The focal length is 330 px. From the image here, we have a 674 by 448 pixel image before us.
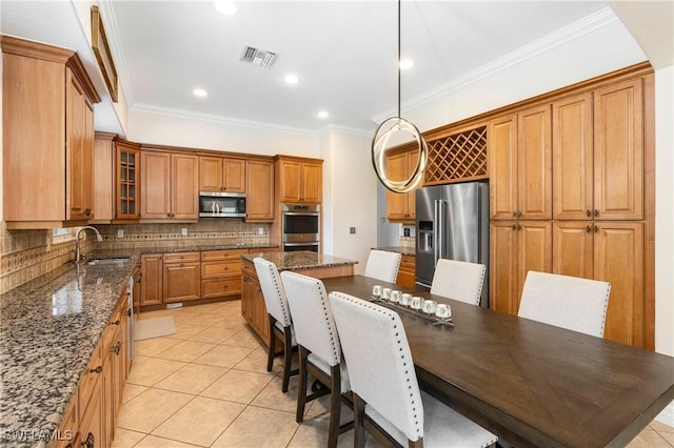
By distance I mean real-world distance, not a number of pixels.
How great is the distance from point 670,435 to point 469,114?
2.98 metres

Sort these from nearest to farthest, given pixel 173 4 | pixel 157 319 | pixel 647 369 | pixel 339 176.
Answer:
1. pixel 647 369
2. pixel 173 4
3. pixel 157 319
4. pixel 339 176

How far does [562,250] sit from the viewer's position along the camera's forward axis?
2619mm

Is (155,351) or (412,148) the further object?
(412,148)

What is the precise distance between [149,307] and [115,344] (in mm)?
2912

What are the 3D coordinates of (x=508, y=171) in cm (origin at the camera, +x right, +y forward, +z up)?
(159, 302, 48)

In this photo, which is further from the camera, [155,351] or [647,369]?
[155,351]

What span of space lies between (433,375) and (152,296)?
4.23 metres

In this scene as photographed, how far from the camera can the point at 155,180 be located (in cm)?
447

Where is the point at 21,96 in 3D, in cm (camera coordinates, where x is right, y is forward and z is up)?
(-171, 177, 69)

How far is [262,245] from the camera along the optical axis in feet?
16.5

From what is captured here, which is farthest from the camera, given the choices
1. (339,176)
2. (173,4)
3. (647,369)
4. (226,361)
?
(339,176)

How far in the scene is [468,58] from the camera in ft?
10.2

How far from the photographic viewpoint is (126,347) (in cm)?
241

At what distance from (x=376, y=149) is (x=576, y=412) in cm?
198

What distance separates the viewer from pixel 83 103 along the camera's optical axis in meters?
2.25

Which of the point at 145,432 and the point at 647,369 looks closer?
the point at 647,369

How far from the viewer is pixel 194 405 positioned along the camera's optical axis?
7.31 feet

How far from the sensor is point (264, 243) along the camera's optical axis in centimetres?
550

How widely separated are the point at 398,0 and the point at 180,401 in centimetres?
319

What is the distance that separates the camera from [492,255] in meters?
3.13

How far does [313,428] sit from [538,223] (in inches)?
94.0

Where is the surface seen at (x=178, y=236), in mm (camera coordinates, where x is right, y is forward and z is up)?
(-2393, 4914, -183)
